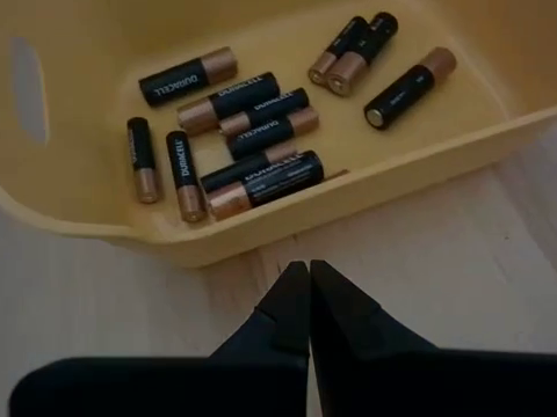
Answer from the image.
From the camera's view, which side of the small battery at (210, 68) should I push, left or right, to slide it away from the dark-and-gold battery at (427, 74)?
right
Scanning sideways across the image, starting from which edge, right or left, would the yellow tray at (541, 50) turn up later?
left
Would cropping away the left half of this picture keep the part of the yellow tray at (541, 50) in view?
yes
